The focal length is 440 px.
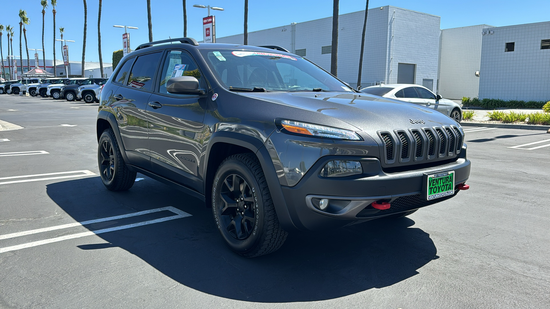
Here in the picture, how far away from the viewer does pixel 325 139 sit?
2.97 meters

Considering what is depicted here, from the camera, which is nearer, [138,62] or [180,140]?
[180,140]

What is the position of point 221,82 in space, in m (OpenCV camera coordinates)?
(-0.48, -0.64, 3.93)

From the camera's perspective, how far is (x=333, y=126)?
305 centimetres

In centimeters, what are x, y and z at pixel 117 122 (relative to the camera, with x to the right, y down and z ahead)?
(-193, -40, 539)

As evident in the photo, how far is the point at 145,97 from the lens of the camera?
15.8ft

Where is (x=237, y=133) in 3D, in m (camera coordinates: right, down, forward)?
(-0.30, -0.16, 3.44)

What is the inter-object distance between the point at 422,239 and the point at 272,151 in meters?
1.83

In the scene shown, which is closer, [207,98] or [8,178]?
[207,98]

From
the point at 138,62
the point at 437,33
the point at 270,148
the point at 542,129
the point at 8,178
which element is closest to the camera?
the point at 270,148

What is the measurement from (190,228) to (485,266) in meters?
2.62

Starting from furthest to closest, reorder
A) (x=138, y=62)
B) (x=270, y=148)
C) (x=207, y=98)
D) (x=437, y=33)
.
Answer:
(x=437, y=33), (x=138, y=62), (x=207, y=98), (x=270, y=148)

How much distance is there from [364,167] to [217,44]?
2.60 meters

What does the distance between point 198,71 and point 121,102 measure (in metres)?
1.62

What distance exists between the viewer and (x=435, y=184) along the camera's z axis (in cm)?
328

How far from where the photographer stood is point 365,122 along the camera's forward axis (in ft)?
10.4

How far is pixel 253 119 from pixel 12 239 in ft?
8.28

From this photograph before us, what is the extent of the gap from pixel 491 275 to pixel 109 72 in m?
84.4

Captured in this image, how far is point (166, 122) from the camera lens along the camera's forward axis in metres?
4.37

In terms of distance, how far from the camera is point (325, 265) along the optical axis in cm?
342

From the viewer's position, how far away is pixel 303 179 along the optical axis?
2.97 m

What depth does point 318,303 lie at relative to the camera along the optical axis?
2.84 m
